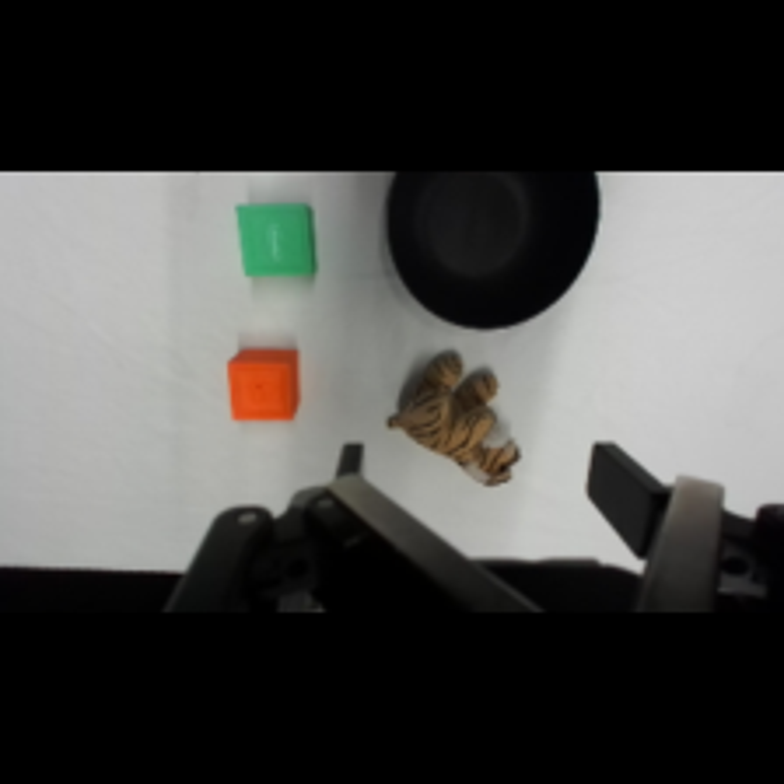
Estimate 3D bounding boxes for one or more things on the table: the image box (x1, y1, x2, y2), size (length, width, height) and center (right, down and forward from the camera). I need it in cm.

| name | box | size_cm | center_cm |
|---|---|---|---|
| orange block | [228, 350, 301, 420] | [6.0, 5.8, 5.3] | [-11.7, -1.1, 40.7] |
| striped tiger plush toy | [388, 354, 522, 486] | [12.8, 8.9, 7.4] | [7.6, 2.6, 42.2] |

